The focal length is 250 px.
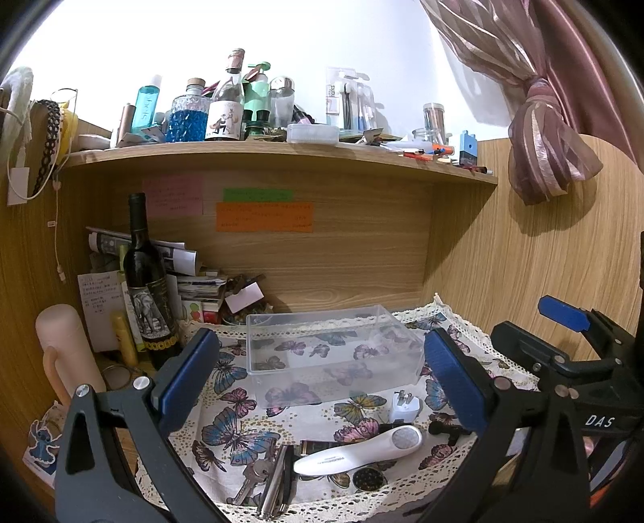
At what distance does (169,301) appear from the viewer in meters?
0.33

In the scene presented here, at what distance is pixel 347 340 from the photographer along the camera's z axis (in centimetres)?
47.8

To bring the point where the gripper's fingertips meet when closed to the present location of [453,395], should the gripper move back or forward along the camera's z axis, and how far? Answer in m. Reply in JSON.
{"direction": "back", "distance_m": 0.057}

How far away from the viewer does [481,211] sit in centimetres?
43.3

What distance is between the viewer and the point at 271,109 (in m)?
0.36

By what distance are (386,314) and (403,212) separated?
0.28 metres

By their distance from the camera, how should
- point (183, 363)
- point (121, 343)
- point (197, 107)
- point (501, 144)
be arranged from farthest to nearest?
point (501, 144) > point (121, 343) > point (197, 107) > point (183, 363)

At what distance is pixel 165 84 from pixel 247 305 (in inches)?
21.48

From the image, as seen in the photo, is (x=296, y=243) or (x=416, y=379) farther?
(x=296, y=243)

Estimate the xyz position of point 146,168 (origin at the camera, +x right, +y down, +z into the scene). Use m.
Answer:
(-0.306, -0.160, 0.329)

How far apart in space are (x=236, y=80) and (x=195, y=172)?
0.737 ft

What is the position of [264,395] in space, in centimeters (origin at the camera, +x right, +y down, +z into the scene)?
(-7.5, 17.6, 28.0)

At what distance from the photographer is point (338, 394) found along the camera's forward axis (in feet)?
1.02

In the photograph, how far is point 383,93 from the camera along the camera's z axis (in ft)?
1.68

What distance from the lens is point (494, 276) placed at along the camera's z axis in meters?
0.41

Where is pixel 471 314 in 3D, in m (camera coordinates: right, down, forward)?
(0.331, 0.122, 0.466)

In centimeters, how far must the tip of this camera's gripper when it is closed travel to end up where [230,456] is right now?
22.8

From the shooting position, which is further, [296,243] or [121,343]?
[296,243]

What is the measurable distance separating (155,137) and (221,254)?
11.33 inches

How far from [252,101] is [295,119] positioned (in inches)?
3.47

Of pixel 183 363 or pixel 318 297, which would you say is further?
pixel 318 297

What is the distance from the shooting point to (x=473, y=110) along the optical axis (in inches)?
17.58

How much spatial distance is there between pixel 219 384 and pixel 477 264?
1.767 ft

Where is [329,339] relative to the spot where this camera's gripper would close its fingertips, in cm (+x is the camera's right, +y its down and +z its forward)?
(1.6, 12.5, 34.6)

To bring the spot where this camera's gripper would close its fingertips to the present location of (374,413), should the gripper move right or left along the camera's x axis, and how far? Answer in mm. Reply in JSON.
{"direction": "right", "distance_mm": 72}

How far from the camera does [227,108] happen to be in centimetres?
27.0

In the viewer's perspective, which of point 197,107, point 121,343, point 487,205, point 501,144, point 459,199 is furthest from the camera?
point 459,199
